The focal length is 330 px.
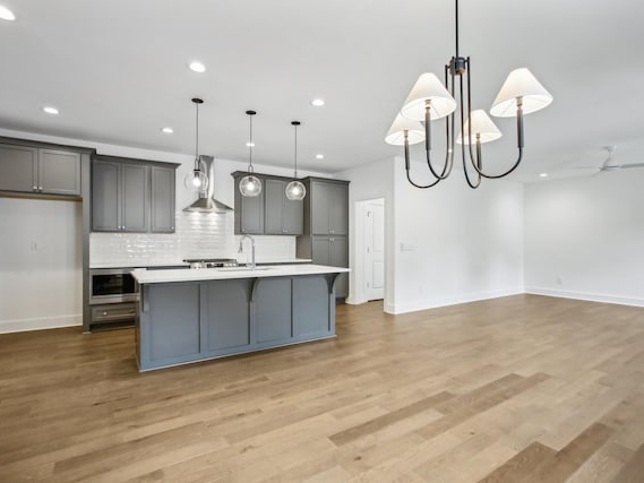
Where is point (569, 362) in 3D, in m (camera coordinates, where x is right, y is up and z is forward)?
(2.54, -1.24, 3.37)

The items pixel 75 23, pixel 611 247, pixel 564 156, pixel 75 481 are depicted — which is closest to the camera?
pixel 75 481

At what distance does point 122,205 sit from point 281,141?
8.20 feet

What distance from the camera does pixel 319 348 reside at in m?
3.77

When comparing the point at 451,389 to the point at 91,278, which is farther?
the point at 91,278

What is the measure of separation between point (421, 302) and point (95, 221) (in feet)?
17.6

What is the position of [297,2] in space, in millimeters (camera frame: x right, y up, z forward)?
(-153, 1460, 1993)

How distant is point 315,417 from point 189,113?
11.1ft

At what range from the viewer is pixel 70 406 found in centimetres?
243

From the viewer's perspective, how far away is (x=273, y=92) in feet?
10.4

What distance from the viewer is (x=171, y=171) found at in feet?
16.7

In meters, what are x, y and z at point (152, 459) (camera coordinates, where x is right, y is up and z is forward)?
(-0.96, -1.24, 1.84)

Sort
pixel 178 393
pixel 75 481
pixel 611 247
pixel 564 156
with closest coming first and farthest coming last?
pixel 75 481, pixel 178 393, pixel 564 156, pixel 611 247

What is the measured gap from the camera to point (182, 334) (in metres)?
3.26

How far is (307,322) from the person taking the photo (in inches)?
158

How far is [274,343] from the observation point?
378 centimetres

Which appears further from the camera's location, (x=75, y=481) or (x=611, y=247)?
(x=611, y=247)

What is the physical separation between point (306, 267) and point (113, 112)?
113 inches

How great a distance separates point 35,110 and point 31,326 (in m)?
2.87

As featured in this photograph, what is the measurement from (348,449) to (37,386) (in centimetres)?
270

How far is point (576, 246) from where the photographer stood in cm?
705

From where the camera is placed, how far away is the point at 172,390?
2698 mm

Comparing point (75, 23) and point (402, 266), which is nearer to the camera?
point (75, 23)
